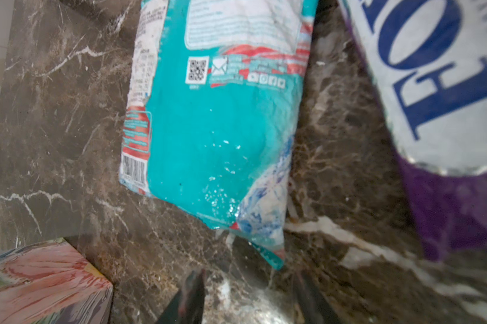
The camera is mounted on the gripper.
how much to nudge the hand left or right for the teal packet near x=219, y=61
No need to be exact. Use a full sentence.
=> The side-to-side move that centers the gripper on the teal packet is 1 centimeter to the left.
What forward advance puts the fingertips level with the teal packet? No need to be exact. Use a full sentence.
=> The forward offset of the teal packet from the gripper's fingertips along the gripper's pointing direction is 4 centimeters.
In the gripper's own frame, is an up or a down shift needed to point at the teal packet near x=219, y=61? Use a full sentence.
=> In the gripper's own frame, pointing straight at the teal packet near x=219, y=61 requires the gripper to move up.
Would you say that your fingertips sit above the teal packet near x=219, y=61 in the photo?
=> No.
